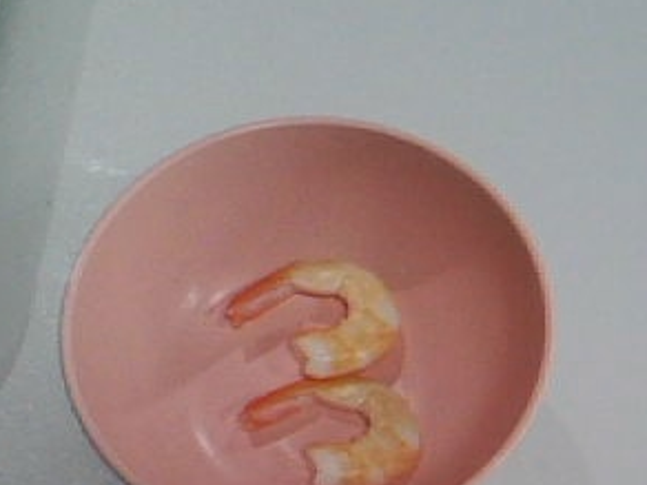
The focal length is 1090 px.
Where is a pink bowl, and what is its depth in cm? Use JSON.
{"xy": [260, 198], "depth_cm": 34.0}
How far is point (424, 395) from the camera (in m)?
0.34
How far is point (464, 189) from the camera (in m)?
0.32
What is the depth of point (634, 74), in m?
0.41
